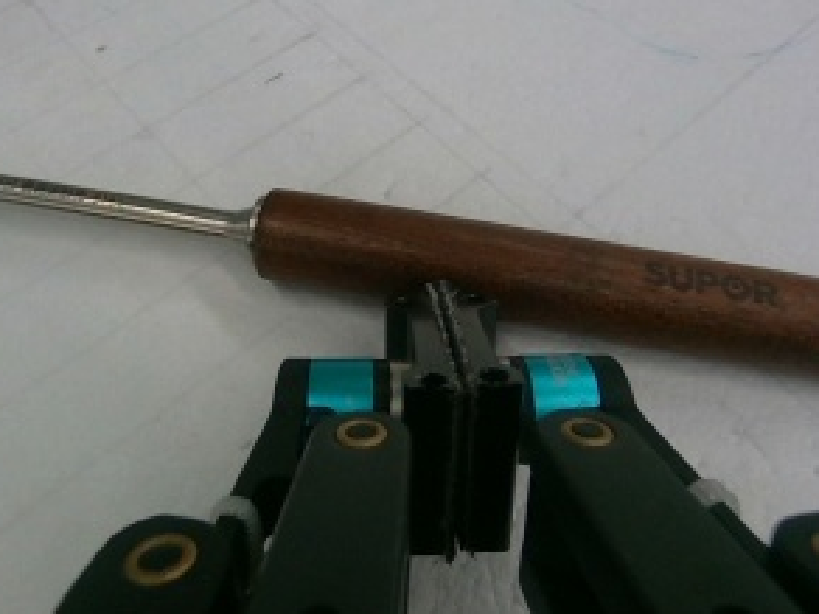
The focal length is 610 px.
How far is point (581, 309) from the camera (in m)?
0.11
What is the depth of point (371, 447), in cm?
6.6
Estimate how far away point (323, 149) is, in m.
0.13
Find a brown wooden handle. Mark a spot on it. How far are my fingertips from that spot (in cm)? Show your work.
Where the fingertips would meet: pixel (420, 349), depth ≈ 11.2 cm
Brown wooden handle: pixel (677, 301), depth ≈ 10.5 cm
Ahead = object depth - fingertip depth = 10.5 - 11.2 = -0.7 cm
Right of the fingertips ≈ 4.4 cm
Down from the fingertips ≈ -0.9 cm
Straight-line distance = √(ahead² + right² + down²) = √((-0.7)² + 4.4² + (-0.9)²) = 4.5 cm
